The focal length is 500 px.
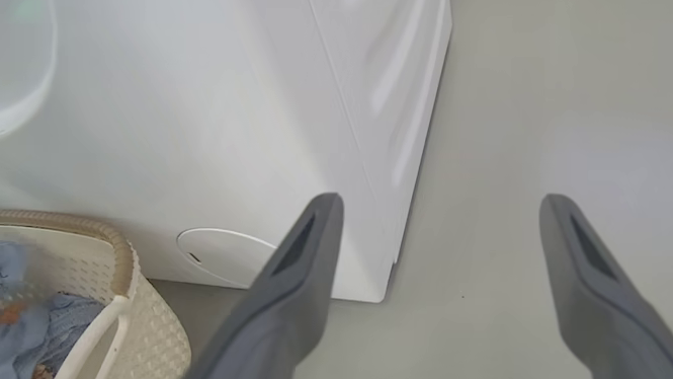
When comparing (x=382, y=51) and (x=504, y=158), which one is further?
(x=504, y=158)

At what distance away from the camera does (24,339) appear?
45.3 cm

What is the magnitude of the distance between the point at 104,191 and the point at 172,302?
0.160 m

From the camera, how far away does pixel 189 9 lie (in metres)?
0.214

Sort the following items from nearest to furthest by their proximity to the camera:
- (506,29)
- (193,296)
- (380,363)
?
(380,363) < (193,296) < (506,29)

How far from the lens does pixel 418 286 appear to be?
0.433 m

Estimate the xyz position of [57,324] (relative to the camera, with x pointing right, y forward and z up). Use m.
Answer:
(-0.233, 0.476, -0.113)

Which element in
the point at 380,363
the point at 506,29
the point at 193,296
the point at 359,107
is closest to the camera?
the point at 359,107

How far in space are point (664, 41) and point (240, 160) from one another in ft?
1.742

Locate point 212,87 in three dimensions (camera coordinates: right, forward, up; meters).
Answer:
(-0.060, 0.252, 0.050)

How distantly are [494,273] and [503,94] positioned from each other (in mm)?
230

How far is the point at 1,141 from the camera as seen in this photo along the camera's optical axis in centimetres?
35.4

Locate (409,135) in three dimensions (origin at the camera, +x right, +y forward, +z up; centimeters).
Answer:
(6.9, 45.8, 4.9)

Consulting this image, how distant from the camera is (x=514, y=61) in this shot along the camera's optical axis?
57.7 cm

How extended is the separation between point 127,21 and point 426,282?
307mm

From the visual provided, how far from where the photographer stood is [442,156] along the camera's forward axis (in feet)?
1.689

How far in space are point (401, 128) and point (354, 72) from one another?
123 mm

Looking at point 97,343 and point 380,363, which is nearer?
point 97,343

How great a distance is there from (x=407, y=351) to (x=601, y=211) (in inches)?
8.28

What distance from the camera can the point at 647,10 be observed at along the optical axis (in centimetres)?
57.2

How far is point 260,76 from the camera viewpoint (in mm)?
235

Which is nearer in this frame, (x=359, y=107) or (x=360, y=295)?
(x=359, y=107)

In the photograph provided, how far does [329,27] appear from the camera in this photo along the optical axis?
10.84 inches
